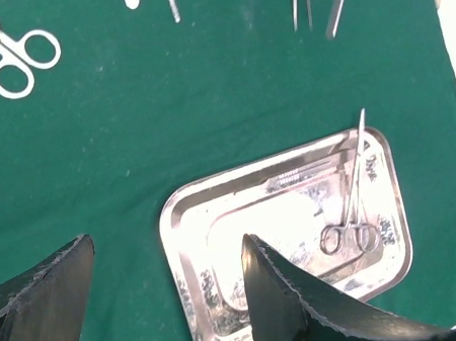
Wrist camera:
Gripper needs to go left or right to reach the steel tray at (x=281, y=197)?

Right.

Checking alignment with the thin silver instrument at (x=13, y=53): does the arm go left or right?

Left.

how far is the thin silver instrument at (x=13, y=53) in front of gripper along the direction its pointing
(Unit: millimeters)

176 mm.

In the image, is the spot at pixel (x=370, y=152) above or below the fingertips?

Above.

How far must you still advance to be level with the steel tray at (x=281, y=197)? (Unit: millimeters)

142 mm.

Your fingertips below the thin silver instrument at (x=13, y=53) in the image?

Yes.

